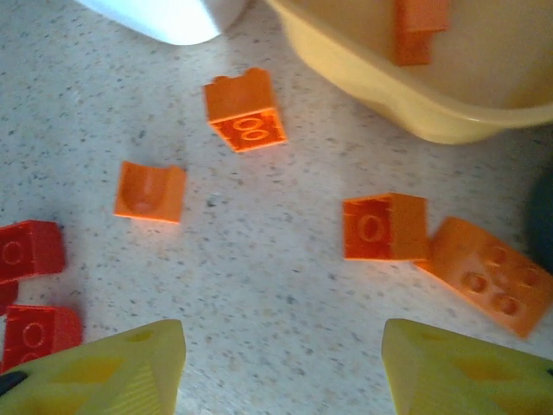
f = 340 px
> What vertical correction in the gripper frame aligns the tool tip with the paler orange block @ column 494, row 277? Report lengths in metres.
It's 0.024 metres down.
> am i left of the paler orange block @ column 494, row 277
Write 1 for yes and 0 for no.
1
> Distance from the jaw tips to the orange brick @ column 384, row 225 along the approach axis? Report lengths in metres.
0.073 metres ahead.
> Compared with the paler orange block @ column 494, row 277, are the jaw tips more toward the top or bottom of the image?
The jaw tips are closer to the bottom edge than the paler orange block @ column 494, row 277.
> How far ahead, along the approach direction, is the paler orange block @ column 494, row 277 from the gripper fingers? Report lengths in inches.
It's 2.3 inches.
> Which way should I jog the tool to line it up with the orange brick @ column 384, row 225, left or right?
right
